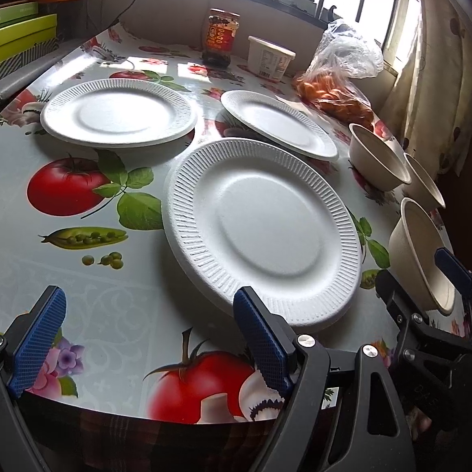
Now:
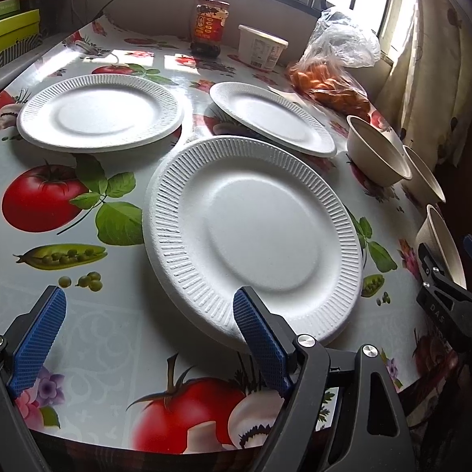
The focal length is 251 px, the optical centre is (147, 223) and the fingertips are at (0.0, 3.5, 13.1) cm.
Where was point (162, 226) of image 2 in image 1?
[179, 213]
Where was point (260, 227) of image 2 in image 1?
[266, 219]
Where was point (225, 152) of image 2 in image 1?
[235, 152]
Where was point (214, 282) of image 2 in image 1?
[226, 263]
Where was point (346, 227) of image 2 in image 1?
[346, 223]
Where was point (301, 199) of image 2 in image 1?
[304, 197]
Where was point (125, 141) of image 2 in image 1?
[142, 139]
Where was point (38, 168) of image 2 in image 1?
[62, 160]
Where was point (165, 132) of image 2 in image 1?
[180, 133]
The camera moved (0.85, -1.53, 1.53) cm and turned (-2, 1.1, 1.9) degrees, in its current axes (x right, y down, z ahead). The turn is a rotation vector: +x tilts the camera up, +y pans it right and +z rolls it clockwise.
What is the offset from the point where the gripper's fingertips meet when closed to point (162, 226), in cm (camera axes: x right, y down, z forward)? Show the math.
Same point in image 1: (179, 213)
Lens distortion: small
Corrected for the turn = (179, 213) rotated by (2, -1.1, -1.9) degrees = (174, 203)
Parallax in y = 203 - 226 = -23 px
Pixels from centre = 203 - 223 = -20 px
Depth = (focal length * move down - pixels from centre * move ahead) / parallax = (251 * (-1.53) - (-20) * 1.53) / (-23) = (-384.03 - (-30.6)) / (-23) = -353.43 / (-23) = 15.4 cm
Right of the camera = (x - centre x) * depth / focal length = (162 - 147) * 15.4 / 251 = 0.9 cm
Down from the camera = (y - centre y) * depth / focal length = (226 - 223) * 15.4 / 251 = 0.2 cm
Offset = (right, down, depth) - fingertips = (0.9, 0.2, 15.4) - (0.0, 3.5, 13.1) = (0.9, -3.3, 2.3) cm
Between the fingers? no
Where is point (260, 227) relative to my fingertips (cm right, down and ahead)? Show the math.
Same point in image 1: (266, 219)
Lens distortion: significant, but it mostly cancels in the depth
Corrected for the turn = (266, 219) rotated by (2, -1.1, -1.9) degrees = (260, 206)
Parallax in y = 206 - 227 = -21 px
Pixels from centre = 206 - 223 = -17 px
Depth = (focal length * move down - pixels from centre * move ahead) / parallax = (251 * (-1.53) - (-17) * 1.53) / (-21) = (-384.03 - (-26.01)) / (-21) = -358.02 / (-21) = 17.0 cm
Right of the camera ≈ 8.2 cm
Down from the camera ≈ 0.3 cm
Offset = (right, down, depth) - fingertips = (8.2, 0.3, 17.0) - (0.0, 3.5, 13.1) = (8.2, -3.2, 3.9) cm
Between the fingers? no
